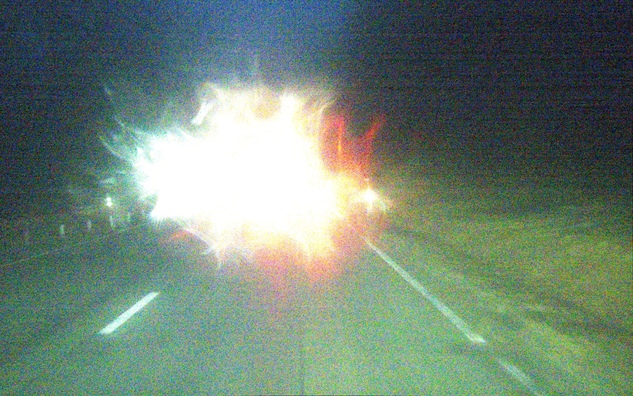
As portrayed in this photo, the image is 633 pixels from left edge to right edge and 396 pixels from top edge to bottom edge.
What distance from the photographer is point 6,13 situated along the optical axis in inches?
1633

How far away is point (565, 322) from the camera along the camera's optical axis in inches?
439

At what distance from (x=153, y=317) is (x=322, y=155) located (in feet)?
72.0

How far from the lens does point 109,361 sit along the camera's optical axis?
9672mm

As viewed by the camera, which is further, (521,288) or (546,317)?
(521,288)

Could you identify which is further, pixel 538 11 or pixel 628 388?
pixel 538 11

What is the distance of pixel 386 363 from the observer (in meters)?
9.40

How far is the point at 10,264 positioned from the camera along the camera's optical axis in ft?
69.5

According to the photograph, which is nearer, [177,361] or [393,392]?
[393,392]

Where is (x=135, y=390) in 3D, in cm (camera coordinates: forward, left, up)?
(817, 130, -141)

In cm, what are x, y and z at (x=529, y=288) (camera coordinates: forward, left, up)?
(1483, -283, -124)

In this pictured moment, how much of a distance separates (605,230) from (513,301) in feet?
19.4

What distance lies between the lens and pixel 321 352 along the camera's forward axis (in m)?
10.1

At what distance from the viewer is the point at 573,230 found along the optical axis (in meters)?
19.2

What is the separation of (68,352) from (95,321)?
7.60ft

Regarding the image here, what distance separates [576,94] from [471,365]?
1956 centimetres

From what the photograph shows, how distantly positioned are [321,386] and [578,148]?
61.1 feet

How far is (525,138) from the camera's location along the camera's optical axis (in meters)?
34.3

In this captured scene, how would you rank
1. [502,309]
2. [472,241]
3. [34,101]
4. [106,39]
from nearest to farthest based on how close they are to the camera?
[502,309] → [472,241] → [34,101] → [106,39]

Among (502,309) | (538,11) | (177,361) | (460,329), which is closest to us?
(177,361)

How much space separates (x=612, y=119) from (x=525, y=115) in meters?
9.97

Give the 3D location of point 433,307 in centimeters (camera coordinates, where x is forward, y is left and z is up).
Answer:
(1384, -146, -138)

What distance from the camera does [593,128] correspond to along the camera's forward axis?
85.4 ft
